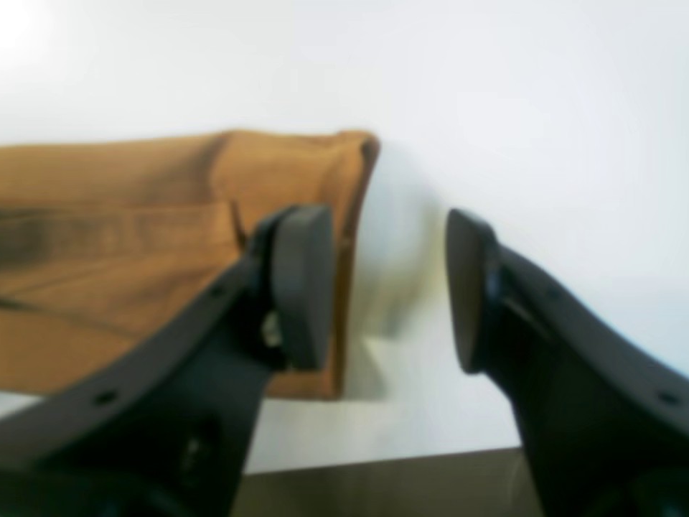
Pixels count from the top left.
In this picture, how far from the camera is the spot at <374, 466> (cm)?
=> 21.7 cm
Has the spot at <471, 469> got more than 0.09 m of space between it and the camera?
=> Yes
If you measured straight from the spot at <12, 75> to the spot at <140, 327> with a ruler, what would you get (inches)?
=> 5.7 in
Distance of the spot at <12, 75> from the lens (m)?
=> 0.210 m
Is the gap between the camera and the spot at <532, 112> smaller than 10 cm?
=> No
